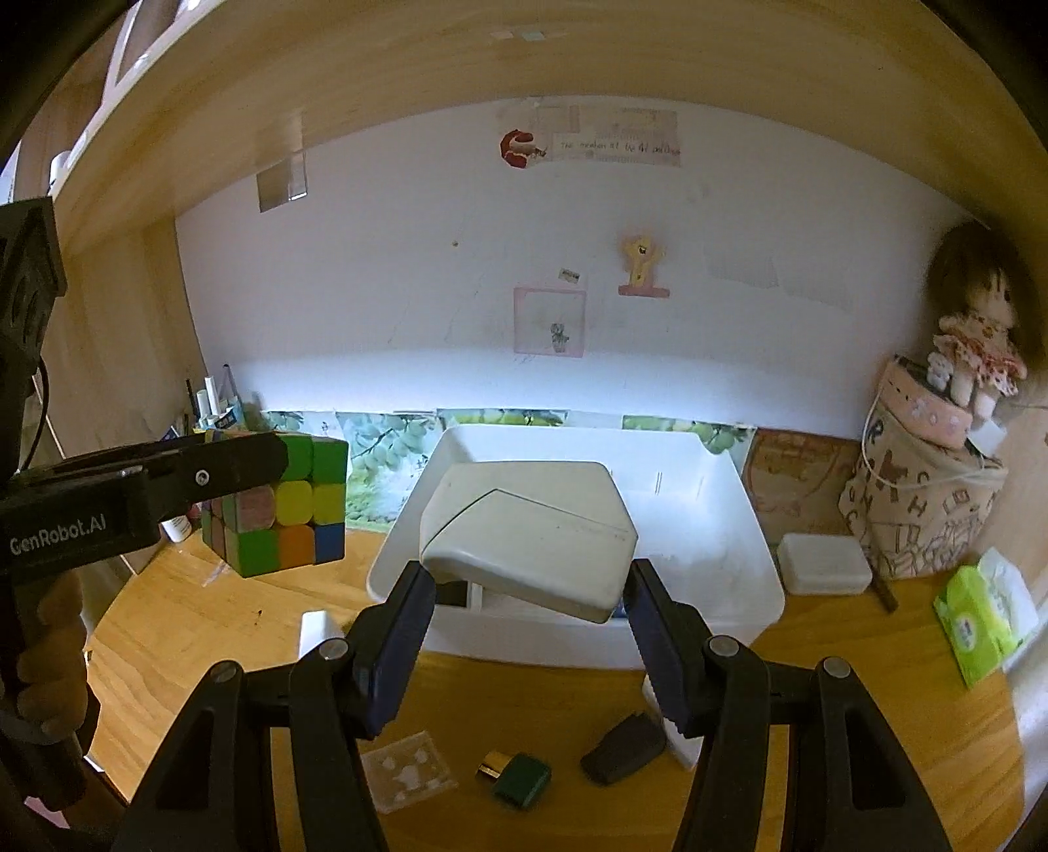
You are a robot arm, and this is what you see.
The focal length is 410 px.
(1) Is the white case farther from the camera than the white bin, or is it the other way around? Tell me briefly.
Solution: It would be the white bin.
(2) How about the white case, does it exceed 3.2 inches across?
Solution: no
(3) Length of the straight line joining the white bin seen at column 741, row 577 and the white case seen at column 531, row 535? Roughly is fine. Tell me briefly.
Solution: Somewhere around 11 inches.
